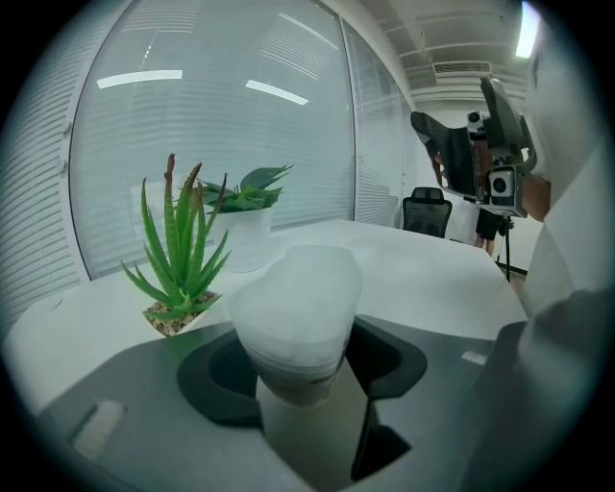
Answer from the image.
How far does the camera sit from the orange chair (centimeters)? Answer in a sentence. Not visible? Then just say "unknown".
unknown
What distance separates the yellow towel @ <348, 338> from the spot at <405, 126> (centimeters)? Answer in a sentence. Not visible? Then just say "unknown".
unknown
